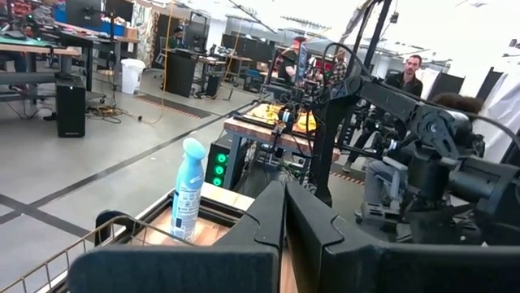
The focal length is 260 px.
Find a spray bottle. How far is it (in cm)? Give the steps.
Position in the image: (190, 175)
Endpoints: (180, 237), (196, 140)
Size in pixels = sqrt((196 - 180)**2 + (237 - 140)**2) = 98 px
Real size ~ 23.3 cm
Distance from the camera = focal length * real size / size in pixels = 260 * 23.3 / 98 = 61.8 cm
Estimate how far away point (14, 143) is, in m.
2.57
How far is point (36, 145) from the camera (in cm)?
263.1
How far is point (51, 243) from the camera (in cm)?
158.2
